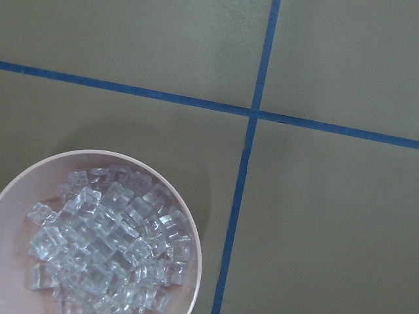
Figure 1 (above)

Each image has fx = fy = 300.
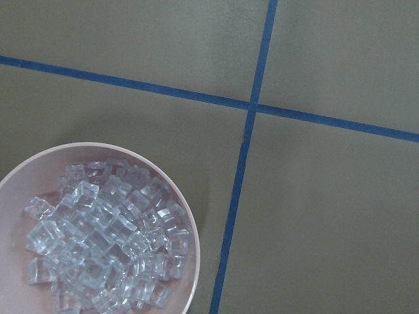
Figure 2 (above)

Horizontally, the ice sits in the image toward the left.
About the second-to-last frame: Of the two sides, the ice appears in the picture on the left.
